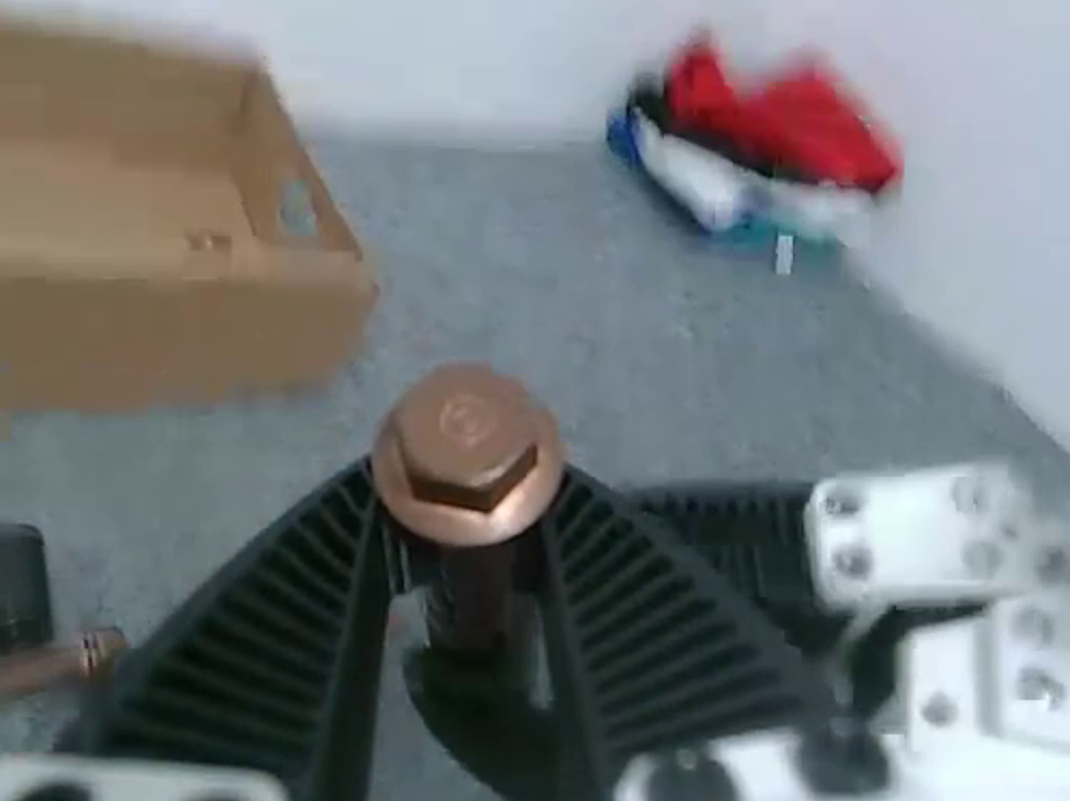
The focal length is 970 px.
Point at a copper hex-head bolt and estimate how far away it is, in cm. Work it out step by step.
Position in the image: (467, 449)
Opposite edges: (404, 397), (532, 525)
Span in pixels = √((532 − 404)² + (525 − 397)²) = 181 px
Actual span ≈ 2.2 cm
Depth = focal length × actual span ÷ span in pixels = 970 × 2.2 ÷ 181 = 11.8 cm
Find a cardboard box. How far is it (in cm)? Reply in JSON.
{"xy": [175, 263], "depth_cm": 31.4}
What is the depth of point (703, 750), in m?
0.077
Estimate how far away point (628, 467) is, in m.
0.432
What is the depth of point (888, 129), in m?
0.738
